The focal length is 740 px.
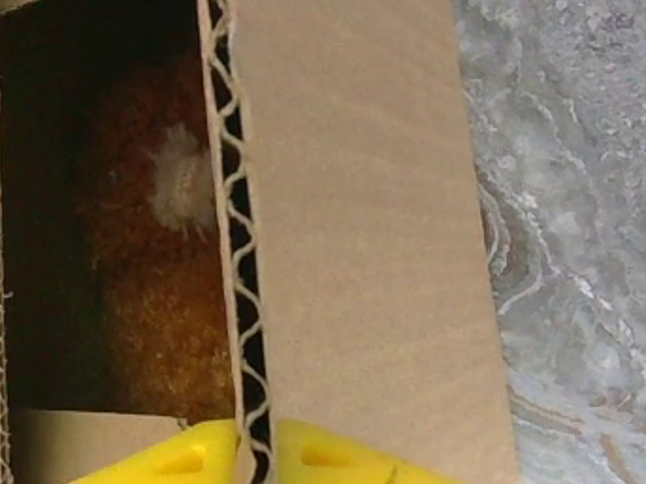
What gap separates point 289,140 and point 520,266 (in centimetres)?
17.1

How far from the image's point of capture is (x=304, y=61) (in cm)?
12.3

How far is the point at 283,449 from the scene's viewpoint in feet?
0.266

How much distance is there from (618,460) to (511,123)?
11.6cm

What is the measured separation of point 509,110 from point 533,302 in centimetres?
6.8

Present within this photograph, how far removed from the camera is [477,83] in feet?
0.893

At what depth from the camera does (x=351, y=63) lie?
0.481ft

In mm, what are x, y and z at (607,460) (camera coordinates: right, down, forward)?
(91, 70, 253)

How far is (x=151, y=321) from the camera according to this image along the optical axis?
0.224m

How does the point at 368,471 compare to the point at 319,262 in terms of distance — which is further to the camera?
the point at 319,262

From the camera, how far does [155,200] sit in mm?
224

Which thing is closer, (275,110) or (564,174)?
(275,110)

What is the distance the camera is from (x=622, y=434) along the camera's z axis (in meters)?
0.251

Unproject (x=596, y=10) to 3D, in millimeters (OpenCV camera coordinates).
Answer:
(92, -79, 253)

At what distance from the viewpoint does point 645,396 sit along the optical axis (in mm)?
248

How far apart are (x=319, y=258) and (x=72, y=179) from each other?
150 mm

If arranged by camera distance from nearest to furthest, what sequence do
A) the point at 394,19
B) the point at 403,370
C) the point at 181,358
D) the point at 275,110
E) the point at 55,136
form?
the point at 275,110, the point at 403,370, the point at 394,19, the point at 181,358, the point at 55,136

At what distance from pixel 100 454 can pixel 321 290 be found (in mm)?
80

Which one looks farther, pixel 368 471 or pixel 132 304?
pixel 132 304

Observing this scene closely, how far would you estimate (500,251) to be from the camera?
269 mm

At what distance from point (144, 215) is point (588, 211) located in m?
0.147

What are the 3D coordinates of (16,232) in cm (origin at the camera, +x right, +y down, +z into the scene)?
(-9.8, -0.3, 22.7)

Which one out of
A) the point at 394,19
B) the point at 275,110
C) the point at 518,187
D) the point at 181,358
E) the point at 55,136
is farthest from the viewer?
the point at 518,187
